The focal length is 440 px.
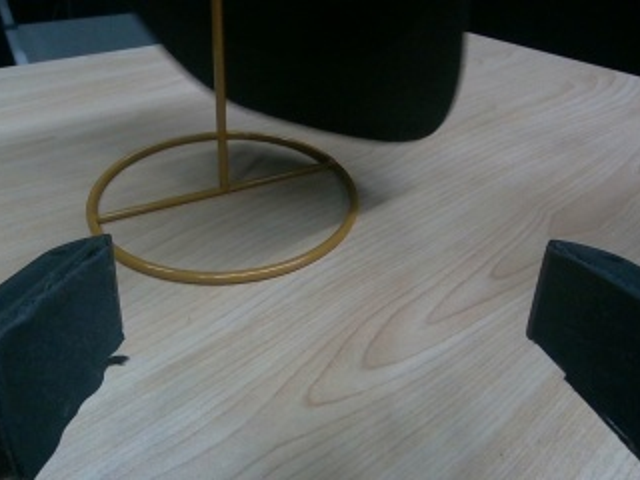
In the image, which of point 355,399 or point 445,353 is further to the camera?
point 445,353

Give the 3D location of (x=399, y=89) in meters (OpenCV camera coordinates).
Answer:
(0.038, -0.073, 0.213)

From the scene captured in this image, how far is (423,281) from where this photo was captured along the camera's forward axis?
21.6 centimetres

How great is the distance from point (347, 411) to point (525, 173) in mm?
229

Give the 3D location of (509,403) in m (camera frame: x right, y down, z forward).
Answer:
(0.070, 0.061, 0.167)

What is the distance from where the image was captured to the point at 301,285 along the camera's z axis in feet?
0.678

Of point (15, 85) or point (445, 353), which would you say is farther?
point (15, 85)

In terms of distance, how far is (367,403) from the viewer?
0.529 ft

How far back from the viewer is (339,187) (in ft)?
0.917

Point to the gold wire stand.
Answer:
(223, 163)

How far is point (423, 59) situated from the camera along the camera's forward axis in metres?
0.198

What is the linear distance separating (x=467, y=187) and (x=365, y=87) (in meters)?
0.114

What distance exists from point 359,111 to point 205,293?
4.79 inches

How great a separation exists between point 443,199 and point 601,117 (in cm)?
23.0

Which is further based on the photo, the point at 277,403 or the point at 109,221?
the point at 109,221

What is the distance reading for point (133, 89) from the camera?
0.397 meters

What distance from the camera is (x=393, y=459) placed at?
5.73 inches

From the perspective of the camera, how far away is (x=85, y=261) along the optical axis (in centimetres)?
7.6
